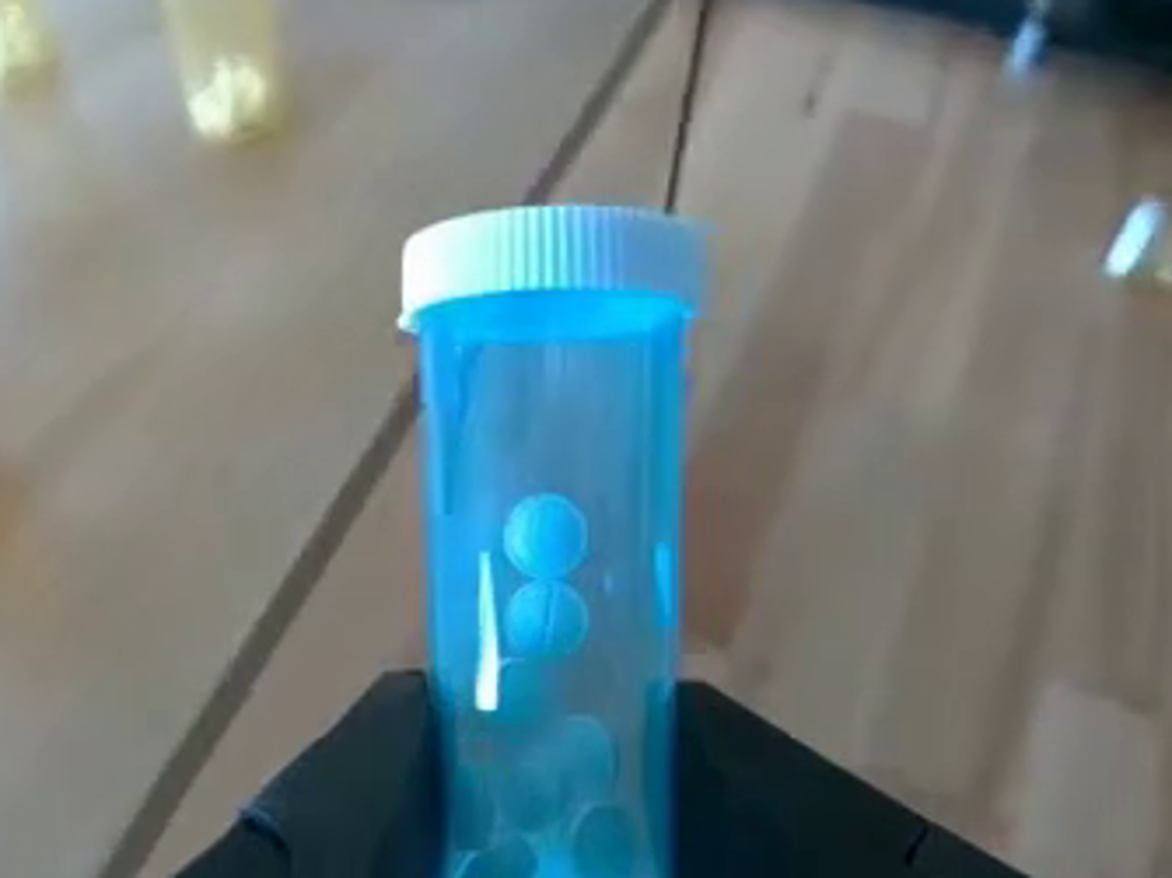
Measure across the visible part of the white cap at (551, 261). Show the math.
Real size ≈ 2.5 cm
Endpoints: (403, 273), (700, 251)
Apparent size = √((700 - 403)² + (273 - 251)²) = 298 px
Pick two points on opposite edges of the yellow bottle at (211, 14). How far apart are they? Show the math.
Real size ≈ 2.3 cm
Endpoints: (170, 24), (275, 0)
Apparent size = √((275 - 170)² + (24 - 0)²) = 108 px
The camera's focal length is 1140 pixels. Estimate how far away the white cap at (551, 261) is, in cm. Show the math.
Depth = focal length × real size / apparent size = 1140 × 2.5 / 298 = 9.6 cm
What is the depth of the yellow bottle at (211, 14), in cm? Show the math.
Depth = focal length × real size / apparent size = 1140 × 2.3 / 108 = 24.3 cm
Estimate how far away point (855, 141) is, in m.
0.494
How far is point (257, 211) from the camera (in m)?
0.246
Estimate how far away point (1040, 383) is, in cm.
41.1
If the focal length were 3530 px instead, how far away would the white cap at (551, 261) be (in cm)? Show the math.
Depth = focal length × real size / apparent size = 3530 × 2.5 / 298 = 29.6 cm
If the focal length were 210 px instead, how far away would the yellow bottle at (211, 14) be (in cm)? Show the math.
Depth = focal length × real size / apparent size = 210 × 2.3 / 108 = 4.5 cm
